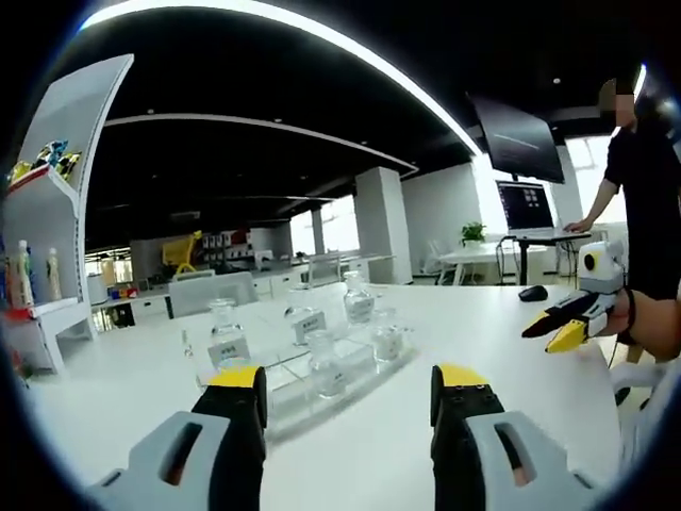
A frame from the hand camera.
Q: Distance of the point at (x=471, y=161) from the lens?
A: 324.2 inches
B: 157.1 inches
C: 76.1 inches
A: B
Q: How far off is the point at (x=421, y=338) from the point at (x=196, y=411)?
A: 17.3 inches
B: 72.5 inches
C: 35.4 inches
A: A
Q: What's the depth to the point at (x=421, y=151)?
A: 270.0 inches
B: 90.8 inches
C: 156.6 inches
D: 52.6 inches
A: C
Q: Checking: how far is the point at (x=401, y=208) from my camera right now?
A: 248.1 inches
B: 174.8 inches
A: B
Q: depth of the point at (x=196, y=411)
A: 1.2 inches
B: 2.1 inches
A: B
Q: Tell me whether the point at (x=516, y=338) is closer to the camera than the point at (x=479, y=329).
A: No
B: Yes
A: B
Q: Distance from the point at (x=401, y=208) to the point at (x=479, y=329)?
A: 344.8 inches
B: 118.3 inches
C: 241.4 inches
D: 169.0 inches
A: D
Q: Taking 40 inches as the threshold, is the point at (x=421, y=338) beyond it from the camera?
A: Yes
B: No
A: B
